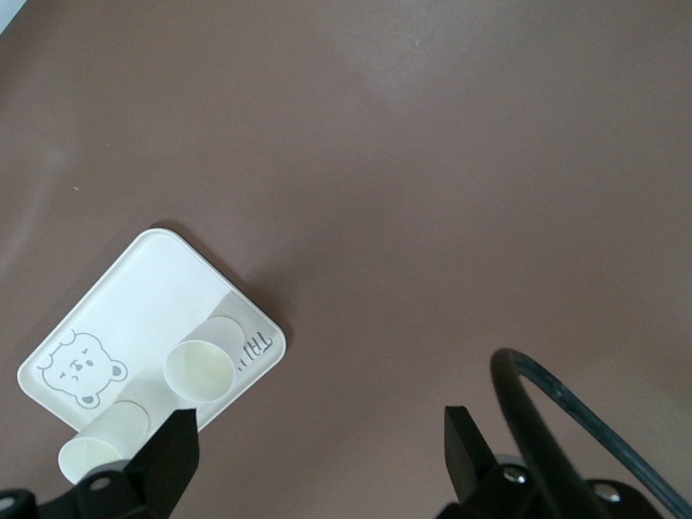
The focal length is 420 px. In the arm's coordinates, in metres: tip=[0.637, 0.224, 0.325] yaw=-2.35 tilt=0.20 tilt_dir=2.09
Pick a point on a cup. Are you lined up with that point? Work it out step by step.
Cup: at (116, 433)
Where the gripper would land: (351, 227)
Offset right in the picture ≈ -0.274 m
Offset up in the picture ≈ -0.227 m
Picture right, in the arm's axes = (cos(yaw), sin(yaw)) = (cos(-2.35), sin(-2.35)) = (-0.703, -0.711)
Picture up, in the arm's axes = (-sin(yaw), cos(yaw)) = (0.711, -0.703)
Move = offset right · picture right + offset up · picture up = -0.274 · (-0.703, -0.711) + (-0.227) · (0.711, -0.703) = (0.031, 0.354) m
New position = tip + move = (0.637, 0.224) + (0.031, 0.354) = (0.668, 0.578) m
Length of the move = √(0.031² + 0.354²) = 0.355 m
Lined up (within 0.02 m)? 0.355 ≥ 0.02, so no
